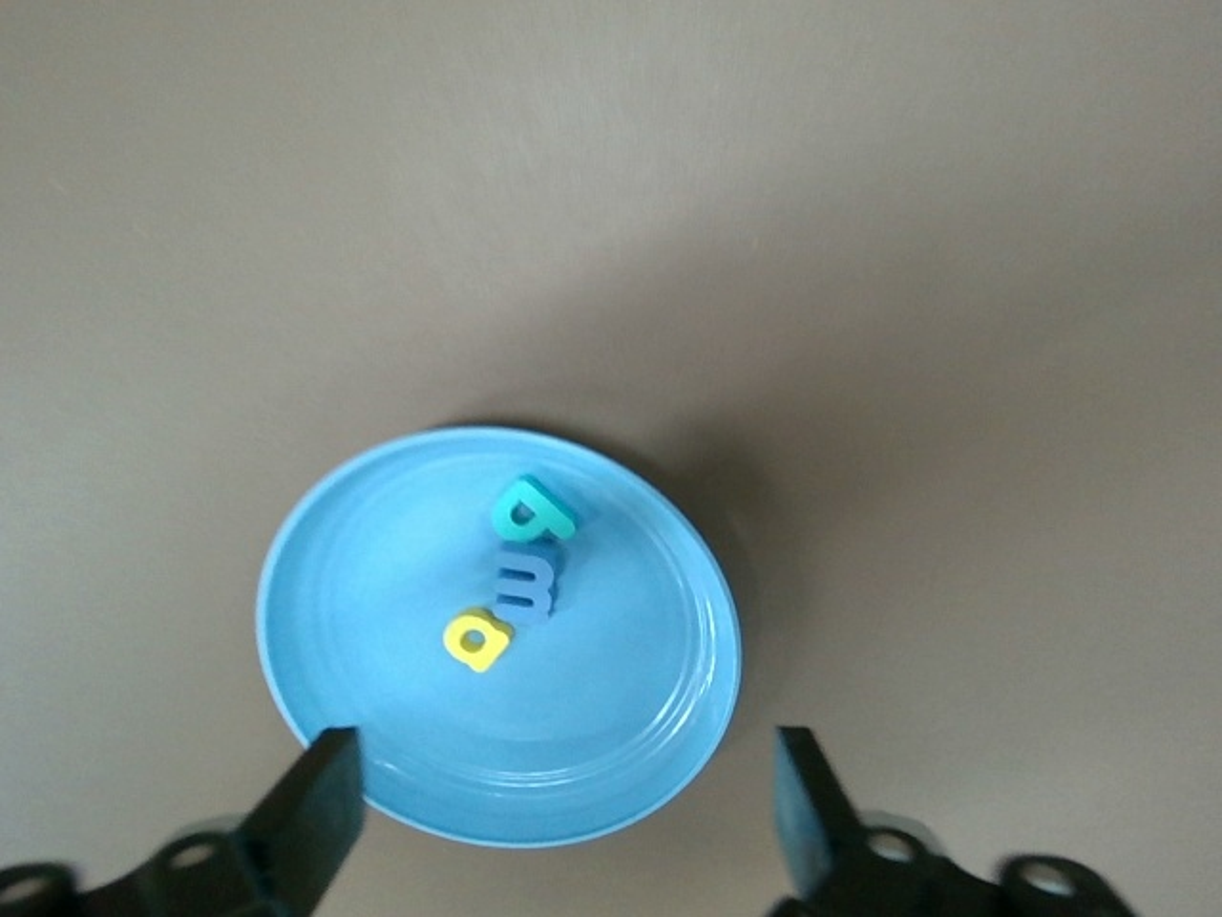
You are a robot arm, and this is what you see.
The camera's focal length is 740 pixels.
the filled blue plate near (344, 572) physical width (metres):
0.20
